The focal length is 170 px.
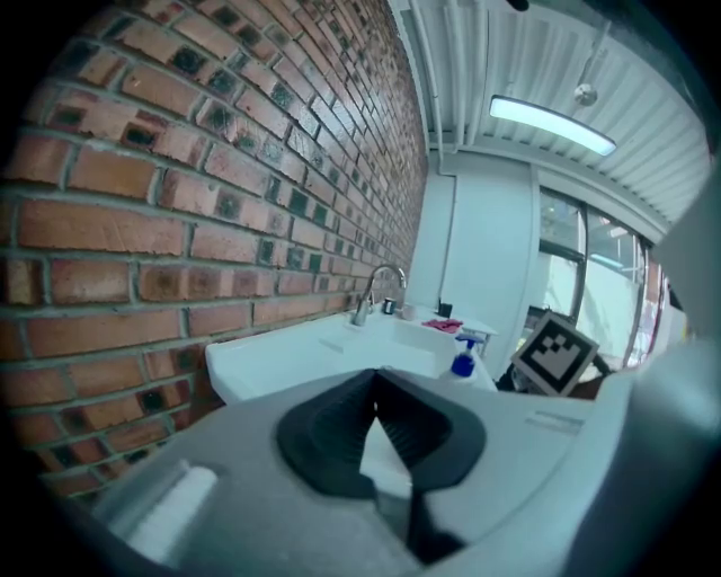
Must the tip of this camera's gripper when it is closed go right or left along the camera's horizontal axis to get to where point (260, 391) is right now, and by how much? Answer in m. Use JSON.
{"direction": "left", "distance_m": 0.179}

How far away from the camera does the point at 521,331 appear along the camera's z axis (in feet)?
5.00

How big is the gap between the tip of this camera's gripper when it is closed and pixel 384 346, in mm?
571

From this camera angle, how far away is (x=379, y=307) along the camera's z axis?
0.98m

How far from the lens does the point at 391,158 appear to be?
72.6 cm

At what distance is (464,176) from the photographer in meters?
1.65

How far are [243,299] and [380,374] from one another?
0.966 ft

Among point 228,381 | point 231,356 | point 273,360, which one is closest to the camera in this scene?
point 228,381

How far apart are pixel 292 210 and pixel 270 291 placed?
0.18m

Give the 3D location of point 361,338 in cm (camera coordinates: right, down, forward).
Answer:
(-2.4, 17.7, 55.2)

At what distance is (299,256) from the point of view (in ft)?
1.25

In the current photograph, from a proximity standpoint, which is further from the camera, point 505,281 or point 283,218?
point 505,281

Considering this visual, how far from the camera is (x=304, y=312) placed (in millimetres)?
440

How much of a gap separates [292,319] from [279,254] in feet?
0.55

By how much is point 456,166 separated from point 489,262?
3.988ft

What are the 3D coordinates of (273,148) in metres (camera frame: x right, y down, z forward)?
(-0.175, -0.254, 0.237)

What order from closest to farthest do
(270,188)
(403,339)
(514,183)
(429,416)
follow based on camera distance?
(429,416) < (270,188) < (403,339) < (514,183)

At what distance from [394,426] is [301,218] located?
399 mm

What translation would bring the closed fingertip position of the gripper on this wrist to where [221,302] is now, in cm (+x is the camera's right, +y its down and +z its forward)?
(-25.4, -2.5, 12.1)

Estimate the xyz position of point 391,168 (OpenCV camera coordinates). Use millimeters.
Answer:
(116, -595, 755)

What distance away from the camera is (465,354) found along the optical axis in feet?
0.65

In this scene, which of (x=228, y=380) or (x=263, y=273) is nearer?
(x=228, y=380)

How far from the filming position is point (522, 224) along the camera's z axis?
148.7 centimetres

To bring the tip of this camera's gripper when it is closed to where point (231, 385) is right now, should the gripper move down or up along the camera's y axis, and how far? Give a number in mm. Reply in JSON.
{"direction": "down", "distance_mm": 96}

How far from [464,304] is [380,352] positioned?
59.86 inches

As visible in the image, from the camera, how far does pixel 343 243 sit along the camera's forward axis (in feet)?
1.77

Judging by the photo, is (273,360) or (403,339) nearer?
(273,360)
